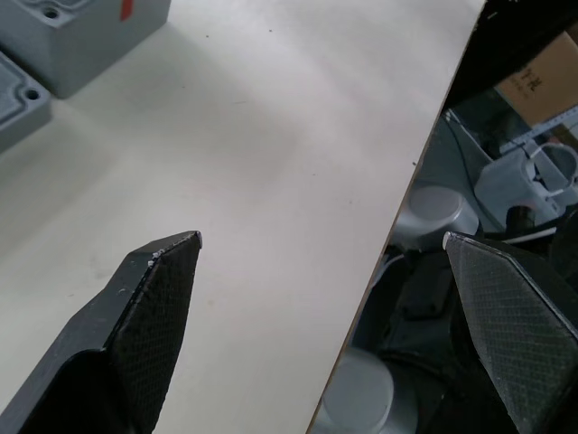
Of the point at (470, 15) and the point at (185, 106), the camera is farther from the point at (470, 15).
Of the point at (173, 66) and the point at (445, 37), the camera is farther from the point at (445, 37).
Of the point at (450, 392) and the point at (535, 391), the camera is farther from the point at (450, 392).
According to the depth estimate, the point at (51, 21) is 12.6 centimetres from the camera.
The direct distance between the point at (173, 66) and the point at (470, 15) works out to 33.4 centimetres.
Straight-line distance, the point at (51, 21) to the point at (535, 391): 17.7 centimetres.
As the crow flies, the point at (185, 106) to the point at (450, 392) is 32.6 centimetres.
